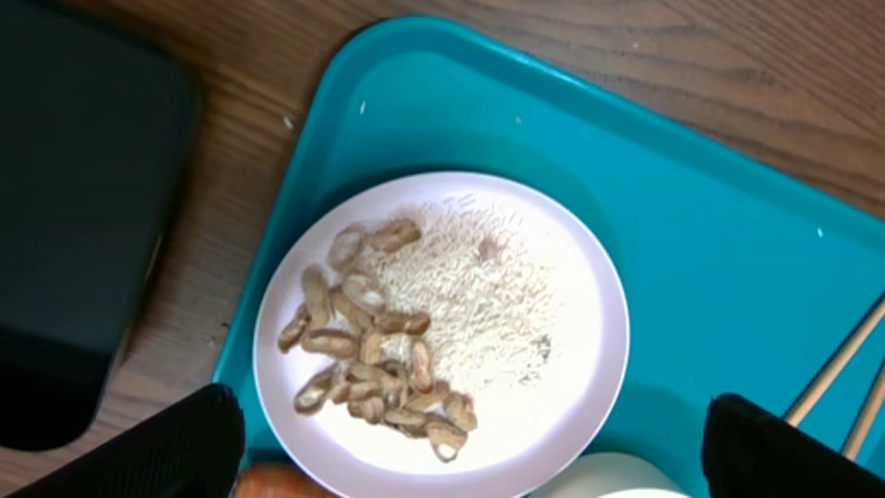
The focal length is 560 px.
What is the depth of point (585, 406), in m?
0.301
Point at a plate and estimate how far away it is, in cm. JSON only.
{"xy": [379, 467], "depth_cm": 29.7}
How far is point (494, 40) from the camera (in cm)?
25.2
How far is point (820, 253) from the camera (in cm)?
31.8
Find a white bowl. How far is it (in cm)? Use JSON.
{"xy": [608, 490], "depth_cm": 28.2}
